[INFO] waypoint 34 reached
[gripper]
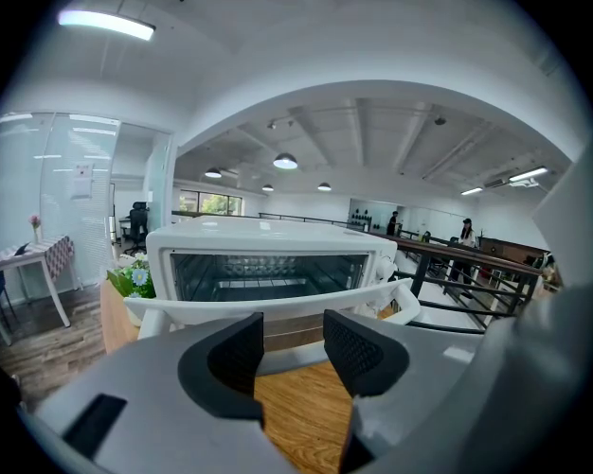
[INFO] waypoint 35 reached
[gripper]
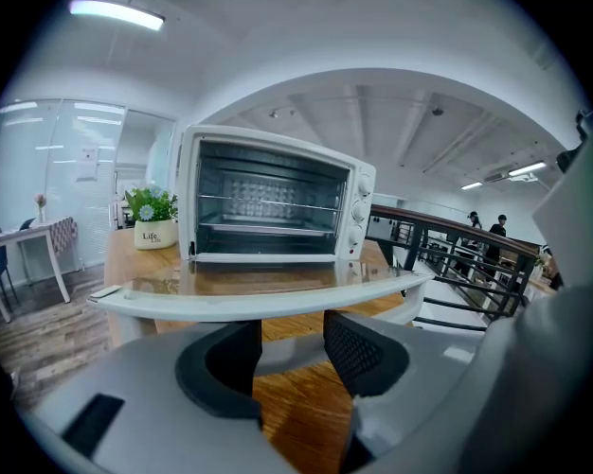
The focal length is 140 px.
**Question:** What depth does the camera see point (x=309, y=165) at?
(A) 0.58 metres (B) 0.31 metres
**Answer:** B

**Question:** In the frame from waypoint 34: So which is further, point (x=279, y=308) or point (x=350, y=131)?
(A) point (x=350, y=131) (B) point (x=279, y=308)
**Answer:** A

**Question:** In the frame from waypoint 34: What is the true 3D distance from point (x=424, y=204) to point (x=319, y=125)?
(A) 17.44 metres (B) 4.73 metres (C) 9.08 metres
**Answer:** B

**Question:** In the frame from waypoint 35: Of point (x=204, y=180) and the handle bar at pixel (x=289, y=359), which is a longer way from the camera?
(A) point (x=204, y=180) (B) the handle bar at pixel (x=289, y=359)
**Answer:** A

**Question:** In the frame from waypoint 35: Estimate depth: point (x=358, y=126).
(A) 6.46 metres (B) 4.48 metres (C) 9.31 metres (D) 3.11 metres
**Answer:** D

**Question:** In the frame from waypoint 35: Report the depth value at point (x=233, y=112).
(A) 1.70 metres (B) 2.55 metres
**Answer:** A

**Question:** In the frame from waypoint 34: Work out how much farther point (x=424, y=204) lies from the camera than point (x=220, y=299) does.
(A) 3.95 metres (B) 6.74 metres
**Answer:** A

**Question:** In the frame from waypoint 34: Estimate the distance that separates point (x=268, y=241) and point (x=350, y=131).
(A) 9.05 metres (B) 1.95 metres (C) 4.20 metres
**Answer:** C

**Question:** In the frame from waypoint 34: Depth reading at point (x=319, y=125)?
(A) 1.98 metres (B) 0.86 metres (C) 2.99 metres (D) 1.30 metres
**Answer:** C

